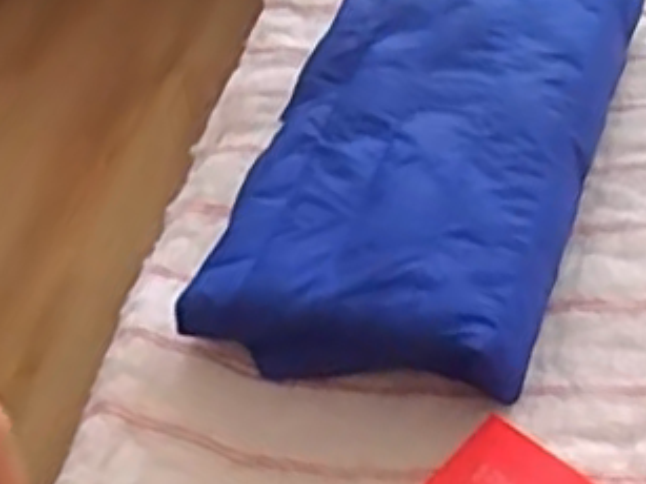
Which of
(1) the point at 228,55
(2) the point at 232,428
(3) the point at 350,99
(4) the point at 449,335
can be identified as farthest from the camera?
(1) the point at 228,55

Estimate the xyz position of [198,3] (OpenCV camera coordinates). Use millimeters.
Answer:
(-181, -352, 1826)

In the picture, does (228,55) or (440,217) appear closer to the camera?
(440,217)

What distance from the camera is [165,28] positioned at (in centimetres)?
183.7

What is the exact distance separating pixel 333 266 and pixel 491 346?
108 mm

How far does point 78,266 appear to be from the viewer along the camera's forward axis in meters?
1.747

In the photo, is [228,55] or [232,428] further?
[228,55]

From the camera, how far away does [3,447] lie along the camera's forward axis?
501 mm

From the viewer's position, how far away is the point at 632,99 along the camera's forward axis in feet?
2.928

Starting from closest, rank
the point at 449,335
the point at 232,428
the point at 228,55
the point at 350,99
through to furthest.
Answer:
the point at 449,335 → the point at 232,428 → the point at 350,99 → the point at 228,55

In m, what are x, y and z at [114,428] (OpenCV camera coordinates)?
(-0.124, 0.111, 0.766)

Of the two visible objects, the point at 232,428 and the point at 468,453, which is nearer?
the point at 468,453

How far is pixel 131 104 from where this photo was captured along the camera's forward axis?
1.813m

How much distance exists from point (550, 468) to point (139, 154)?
1.211m

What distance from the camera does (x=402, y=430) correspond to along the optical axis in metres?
0.737

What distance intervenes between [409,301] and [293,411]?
111mm

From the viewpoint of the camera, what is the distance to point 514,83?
31.89 inches

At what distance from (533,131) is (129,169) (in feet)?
3.581

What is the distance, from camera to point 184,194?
92.8cm

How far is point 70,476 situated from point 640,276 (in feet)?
1.200

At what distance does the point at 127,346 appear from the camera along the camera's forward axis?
2.611 ft

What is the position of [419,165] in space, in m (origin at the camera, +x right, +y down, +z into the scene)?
(0.061, -0.048, 0.768)

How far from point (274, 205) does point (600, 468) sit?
264 millimetres
